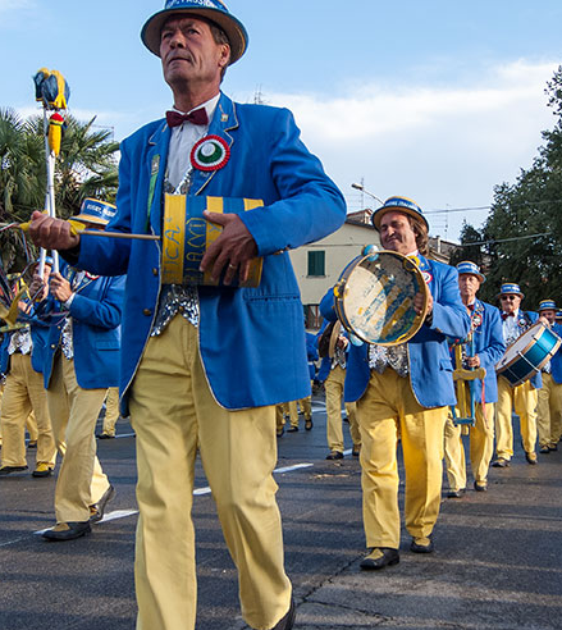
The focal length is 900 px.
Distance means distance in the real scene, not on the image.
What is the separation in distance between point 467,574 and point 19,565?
8.28 ft

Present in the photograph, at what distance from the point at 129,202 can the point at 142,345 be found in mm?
664

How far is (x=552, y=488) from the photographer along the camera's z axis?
29.4 ft

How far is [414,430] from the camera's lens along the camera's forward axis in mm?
5537

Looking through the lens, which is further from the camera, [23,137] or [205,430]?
[23,137]

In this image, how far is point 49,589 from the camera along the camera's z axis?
14.9ft

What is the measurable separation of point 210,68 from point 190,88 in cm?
11

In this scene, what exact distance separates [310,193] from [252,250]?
39 cm

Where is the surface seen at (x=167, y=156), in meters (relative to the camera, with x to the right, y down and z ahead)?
(-0.43, -0.60, 3.40)

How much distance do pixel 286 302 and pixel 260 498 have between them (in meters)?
0.71

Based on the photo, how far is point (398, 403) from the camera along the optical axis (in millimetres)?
5586

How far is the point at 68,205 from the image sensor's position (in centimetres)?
2254

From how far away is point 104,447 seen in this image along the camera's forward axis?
12.7 metres

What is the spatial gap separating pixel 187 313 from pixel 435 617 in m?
1.90

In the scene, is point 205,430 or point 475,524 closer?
point 205,430

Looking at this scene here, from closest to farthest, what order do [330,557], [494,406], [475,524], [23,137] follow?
[330,557] → [475,524] → [494,406] → [23,137]

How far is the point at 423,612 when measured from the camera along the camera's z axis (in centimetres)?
415

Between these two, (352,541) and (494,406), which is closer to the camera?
(352,541)

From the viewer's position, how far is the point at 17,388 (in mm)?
9757

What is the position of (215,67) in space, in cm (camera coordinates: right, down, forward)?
(-25, -95, 344)

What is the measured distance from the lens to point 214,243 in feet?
9.60

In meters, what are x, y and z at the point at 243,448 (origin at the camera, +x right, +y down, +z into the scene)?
(-0.13, 0.47, 3.14)

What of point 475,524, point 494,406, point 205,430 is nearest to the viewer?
point 205,430
